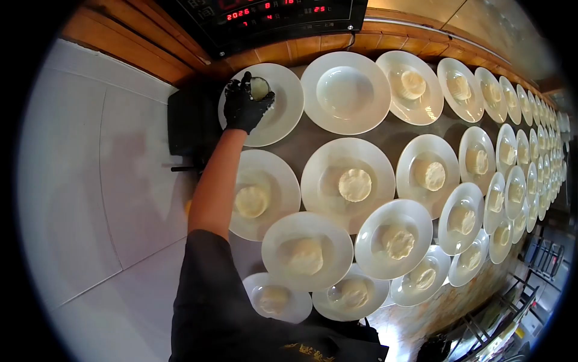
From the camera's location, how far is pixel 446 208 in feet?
1.434

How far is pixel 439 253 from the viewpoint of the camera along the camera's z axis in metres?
0.477

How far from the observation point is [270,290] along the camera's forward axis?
0.512 meters

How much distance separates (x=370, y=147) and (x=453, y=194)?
32.6 cm

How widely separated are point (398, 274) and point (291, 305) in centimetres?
36.0

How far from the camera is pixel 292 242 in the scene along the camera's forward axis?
19.69 inches

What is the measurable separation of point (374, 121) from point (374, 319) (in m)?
1.955

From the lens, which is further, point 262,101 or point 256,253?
point 256,253

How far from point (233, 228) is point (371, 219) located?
39.8 cm

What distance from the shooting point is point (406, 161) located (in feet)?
1.476

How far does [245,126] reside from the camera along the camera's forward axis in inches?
15.31

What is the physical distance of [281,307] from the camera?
0.518m

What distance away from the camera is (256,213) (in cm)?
48.4

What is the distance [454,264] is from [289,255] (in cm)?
62.6

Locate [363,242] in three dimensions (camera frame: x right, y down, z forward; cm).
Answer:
(17.3, 16.1, 46.9)

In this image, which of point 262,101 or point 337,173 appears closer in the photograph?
point 262,101

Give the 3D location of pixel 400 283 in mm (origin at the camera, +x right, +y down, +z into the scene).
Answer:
(336, 335, 492)

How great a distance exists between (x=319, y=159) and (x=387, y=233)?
301 mm

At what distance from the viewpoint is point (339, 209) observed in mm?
480

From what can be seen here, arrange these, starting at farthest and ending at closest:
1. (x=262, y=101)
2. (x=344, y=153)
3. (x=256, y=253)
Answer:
(x=256, y=253)
(x=344, y=153)
(x=262, y=101)

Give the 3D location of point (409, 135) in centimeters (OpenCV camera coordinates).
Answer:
(34.1, -15.1, 49.6)

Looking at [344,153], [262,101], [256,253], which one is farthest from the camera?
[256,253]
